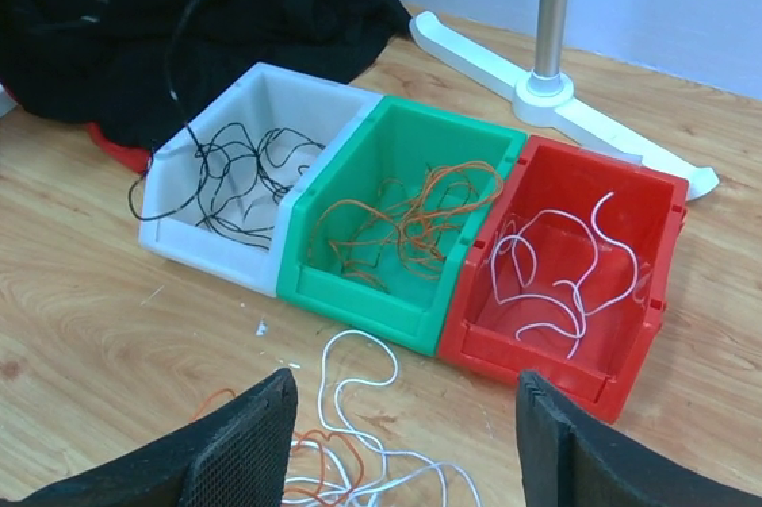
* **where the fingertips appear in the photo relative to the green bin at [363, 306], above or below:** below
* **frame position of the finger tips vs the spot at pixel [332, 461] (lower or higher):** higher
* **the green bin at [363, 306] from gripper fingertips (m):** 0.243
